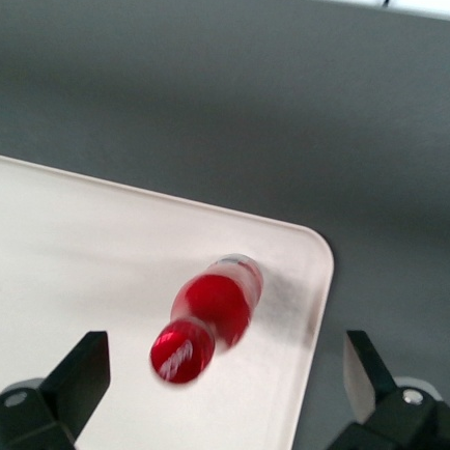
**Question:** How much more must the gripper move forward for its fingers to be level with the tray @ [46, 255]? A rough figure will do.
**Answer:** 23 cm

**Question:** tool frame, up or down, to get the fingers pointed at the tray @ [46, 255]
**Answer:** Down

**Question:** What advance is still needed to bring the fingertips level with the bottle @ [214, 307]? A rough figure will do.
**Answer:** 9 cm

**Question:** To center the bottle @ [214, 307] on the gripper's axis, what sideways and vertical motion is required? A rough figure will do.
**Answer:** Left 1 cm; down 2 cm

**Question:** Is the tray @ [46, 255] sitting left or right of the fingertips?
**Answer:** Left

